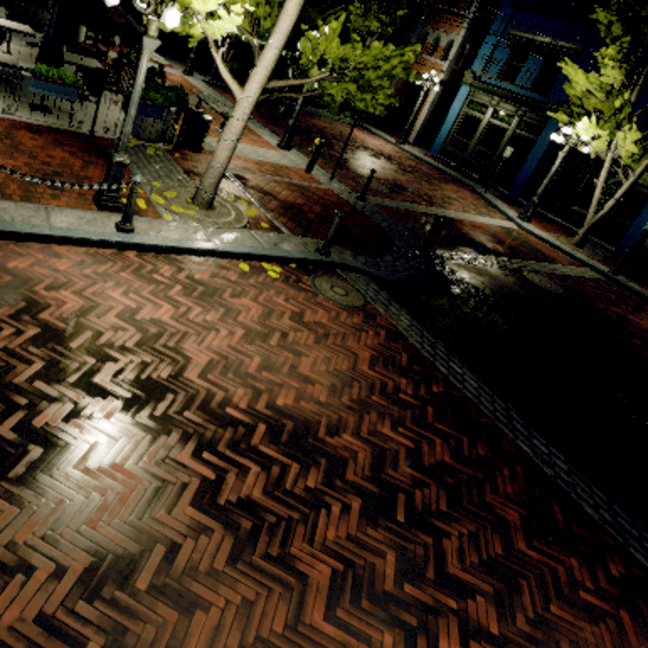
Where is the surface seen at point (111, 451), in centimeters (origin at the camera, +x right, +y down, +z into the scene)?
(-178, 105, 444)

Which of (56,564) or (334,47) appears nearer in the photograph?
(56,564)

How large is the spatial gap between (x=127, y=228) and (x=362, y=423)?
4.14 meters

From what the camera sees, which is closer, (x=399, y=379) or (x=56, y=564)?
(x=56, y=564)

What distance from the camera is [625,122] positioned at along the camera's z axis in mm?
17370

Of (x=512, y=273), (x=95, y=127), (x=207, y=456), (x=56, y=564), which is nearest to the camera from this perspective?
(x=56, y=564)

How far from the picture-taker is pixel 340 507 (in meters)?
5.12

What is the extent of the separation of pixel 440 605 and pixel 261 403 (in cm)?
229

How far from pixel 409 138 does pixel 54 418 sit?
91.1 ft

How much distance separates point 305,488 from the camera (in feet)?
16.8

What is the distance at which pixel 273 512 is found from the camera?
186 inches

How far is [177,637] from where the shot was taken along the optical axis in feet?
11.8

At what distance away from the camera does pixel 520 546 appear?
5777mm

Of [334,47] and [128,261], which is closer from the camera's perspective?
[128,261]

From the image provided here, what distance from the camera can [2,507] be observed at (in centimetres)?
365

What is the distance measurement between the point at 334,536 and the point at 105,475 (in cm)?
195

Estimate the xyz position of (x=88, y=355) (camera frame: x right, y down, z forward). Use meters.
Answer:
(-2.38, 0.32, 5.21)

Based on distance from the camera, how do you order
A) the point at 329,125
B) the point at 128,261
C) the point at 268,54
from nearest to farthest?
the point at 128,261 < the point at 268,54 < the point at 329,125

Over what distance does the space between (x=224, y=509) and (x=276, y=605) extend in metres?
0.79

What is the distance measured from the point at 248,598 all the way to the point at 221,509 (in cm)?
70

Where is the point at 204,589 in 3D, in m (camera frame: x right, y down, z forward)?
(-0.85, 1.80, 3.91)

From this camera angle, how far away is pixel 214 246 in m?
8.15

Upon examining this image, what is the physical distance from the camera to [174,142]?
12145 mm
